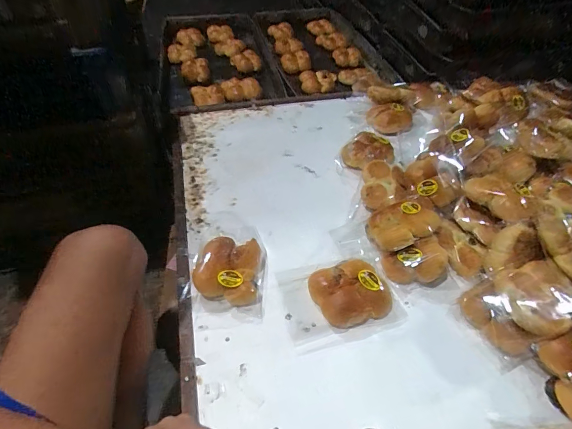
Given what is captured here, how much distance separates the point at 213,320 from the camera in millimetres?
560

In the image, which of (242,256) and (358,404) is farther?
(242,256)

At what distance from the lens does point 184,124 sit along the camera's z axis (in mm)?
899

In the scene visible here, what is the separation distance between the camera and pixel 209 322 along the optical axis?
1.827 ft

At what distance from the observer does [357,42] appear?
4.479ft

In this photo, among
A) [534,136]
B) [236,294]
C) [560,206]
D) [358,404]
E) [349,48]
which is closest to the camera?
[358,404]

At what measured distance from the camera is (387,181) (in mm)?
718

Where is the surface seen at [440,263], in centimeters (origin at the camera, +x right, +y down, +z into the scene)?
(25.9, 8.3, 58.2)

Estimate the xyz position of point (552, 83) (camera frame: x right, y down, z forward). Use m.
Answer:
(0.779, -0.384, 1.013)

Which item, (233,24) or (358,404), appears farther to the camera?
(233,24)

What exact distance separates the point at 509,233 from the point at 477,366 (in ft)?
0.703

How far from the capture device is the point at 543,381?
0.505 meters

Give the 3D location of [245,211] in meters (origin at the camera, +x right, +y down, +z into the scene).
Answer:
(-0.084, -0.007, 0.724)

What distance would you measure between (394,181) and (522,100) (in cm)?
47.8

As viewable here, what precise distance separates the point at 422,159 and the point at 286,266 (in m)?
0.367

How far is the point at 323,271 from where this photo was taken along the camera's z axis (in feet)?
1.933

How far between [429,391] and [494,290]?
0.595 feet

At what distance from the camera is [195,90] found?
3.674 ft

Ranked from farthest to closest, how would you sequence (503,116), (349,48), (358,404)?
(349,48) → (503,116) → (358,404)

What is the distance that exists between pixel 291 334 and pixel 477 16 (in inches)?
39.56

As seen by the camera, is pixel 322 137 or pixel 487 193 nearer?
pixel 487 193

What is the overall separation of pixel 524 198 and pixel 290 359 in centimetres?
47.6

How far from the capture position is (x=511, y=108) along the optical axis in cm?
90.0
